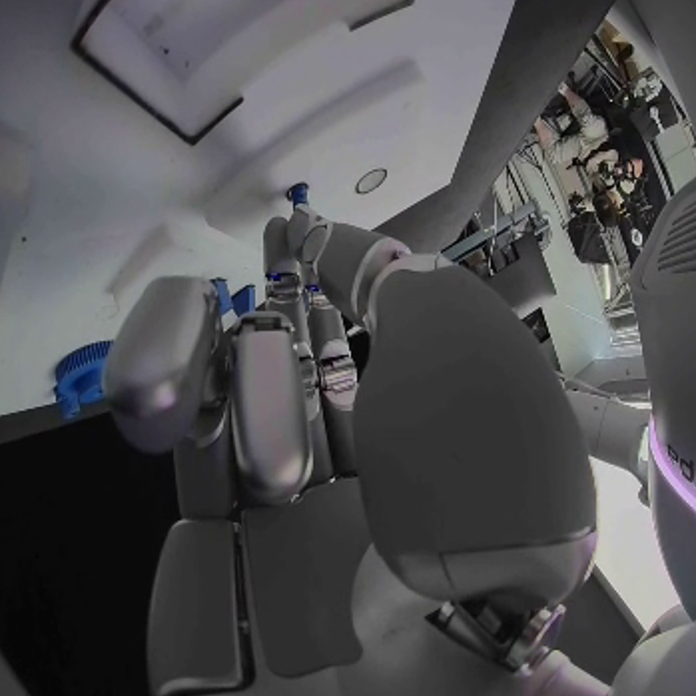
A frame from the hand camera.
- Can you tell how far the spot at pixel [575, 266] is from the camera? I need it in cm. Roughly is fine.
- Looks like 237 centimeters.
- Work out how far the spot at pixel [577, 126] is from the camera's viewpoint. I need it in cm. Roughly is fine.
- Approximately 144 centimeters.
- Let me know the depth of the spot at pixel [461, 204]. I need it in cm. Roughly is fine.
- About 33 centimeters.
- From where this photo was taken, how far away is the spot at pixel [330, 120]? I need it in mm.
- Roughly 92 millimeters from the viewpoint.
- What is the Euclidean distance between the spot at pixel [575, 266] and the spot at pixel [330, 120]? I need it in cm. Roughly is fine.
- It comes to 358 centimeters.
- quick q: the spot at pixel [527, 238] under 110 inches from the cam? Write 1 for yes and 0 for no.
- 1
